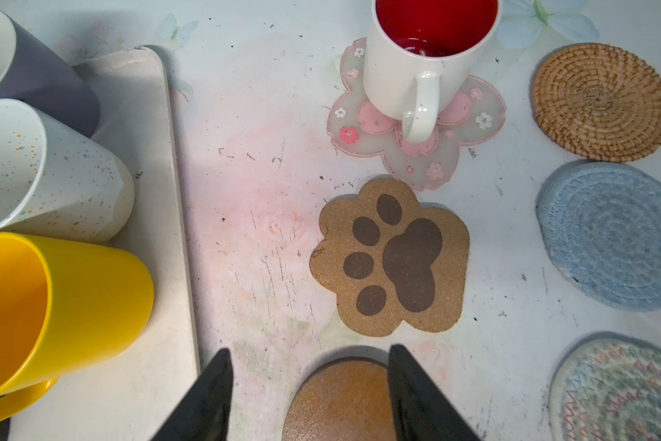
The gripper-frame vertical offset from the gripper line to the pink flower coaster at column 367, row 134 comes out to 0.015 metres up.
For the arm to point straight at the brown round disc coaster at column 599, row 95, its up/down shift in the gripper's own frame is 0.049 metres up.
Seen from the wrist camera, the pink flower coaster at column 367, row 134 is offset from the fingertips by 0.057 metres right.
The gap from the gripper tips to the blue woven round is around 0.276 metres.
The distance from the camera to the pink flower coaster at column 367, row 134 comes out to 0.267 metres.
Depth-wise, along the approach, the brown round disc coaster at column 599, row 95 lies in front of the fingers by 0.201 metres.
